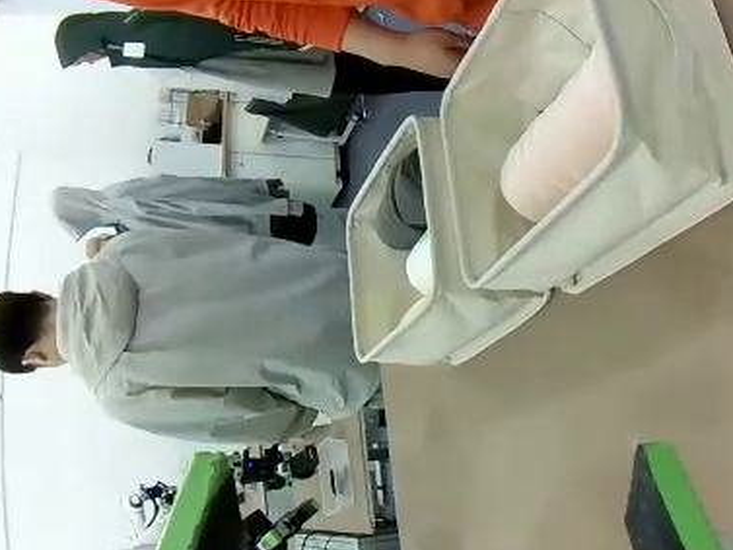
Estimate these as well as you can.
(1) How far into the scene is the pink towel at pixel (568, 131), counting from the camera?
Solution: Its depth is about 57.0 centimeters.
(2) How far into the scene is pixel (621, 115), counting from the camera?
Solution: Its depth is about 41.1 centimeters.
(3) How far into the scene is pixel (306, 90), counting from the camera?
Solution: Its depth is about 251.9 centimeters.
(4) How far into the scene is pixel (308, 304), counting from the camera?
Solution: Its depth is about 157.0 centimeters.
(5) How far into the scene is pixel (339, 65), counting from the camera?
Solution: Its depth is about 245.7 centimeters.
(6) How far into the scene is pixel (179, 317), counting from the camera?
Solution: Its depth is about 143.5 centimeters.
